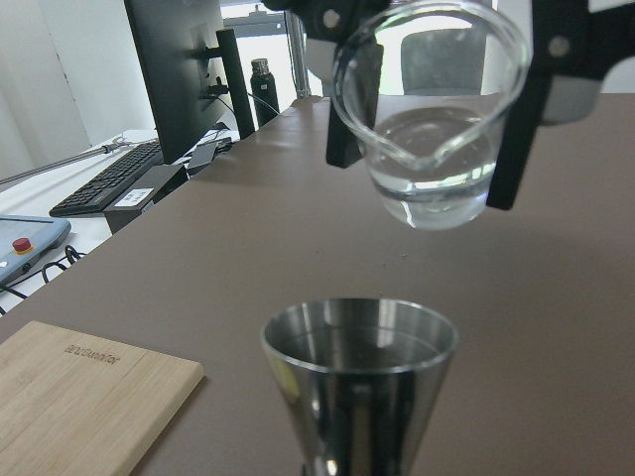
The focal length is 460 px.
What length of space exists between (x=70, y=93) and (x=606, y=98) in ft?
6.792

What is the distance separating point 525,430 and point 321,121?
2.962ft

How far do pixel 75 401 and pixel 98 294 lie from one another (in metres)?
0.202

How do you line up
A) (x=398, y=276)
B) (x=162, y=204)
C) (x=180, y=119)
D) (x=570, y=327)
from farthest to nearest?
(x=180, y=119)
(x=162, y=204)
(x=398, y=276)
(x=570, y=327)

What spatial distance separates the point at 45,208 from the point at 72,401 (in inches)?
32.90

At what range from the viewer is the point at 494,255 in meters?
0.574

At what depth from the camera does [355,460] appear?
10.8 cm

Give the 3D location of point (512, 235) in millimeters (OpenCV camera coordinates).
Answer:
(256, -7, 607)

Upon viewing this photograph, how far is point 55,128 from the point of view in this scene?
219.1 centimetres

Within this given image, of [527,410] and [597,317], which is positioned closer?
[527,410]

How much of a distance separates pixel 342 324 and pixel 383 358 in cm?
1.6

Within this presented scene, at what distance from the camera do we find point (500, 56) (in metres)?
0.127

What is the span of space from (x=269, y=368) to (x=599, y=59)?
15.56 inches

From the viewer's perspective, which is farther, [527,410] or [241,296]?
[241,296]

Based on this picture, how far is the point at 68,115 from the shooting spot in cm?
213.1

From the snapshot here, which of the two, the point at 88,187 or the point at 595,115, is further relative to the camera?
the point at 88,187

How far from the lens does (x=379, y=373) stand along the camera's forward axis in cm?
9.4

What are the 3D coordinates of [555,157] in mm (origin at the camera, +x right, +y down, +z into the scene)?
(414, -146, 804)

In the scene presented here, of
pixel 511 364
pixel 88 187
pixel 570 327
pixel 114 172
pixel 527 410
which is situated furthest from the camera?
pixel 114 172

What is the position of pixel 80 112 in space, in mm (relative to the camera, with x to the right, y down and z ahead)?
(-1092, -591, 2121)

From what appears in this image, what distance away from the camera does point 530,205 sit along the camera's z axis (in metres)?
0.668

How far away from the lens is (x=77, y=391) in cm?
43.1

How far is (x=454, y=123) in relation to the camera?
0.134 metres
